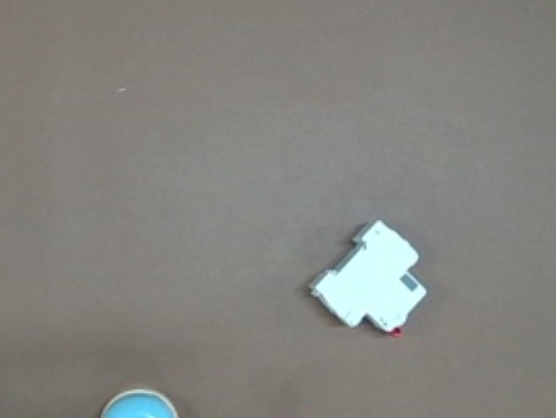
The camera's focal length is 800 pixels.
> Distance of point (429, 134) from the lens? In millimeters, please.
672 mm
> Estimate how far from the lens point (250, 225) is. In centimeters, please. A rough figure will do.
65 cm
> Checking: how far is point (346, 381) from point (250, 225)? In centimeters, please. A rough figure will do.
15 cm
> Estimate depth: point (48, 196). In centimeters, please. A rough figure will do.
63 cm
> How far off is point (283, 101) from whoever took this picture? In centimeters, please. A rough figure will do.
66 cm
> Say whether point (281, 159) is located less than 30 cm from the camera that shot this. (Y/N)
N
